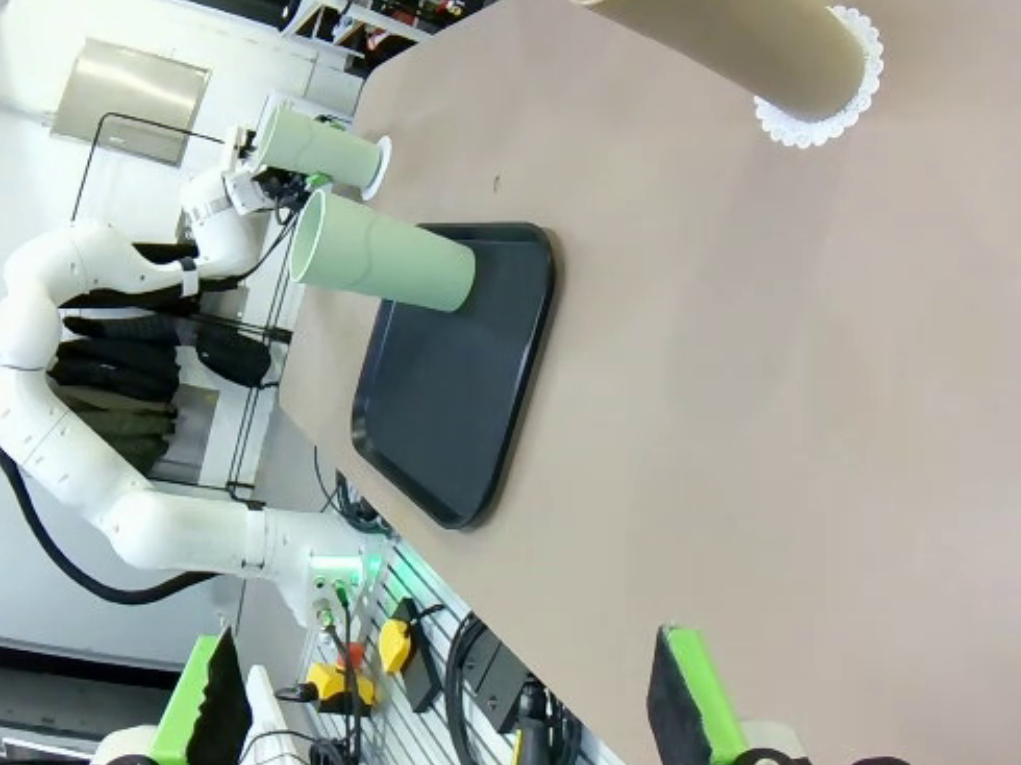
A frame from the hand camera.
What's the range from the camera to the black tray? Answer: about 28.0 inches
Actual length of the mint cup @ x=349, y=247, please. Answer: about 6.8 inches
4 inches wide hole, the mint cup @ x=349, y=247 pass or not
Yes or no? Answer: yes
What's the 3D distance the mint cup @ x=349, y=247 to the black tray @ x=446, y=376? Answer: about 6.2 inches
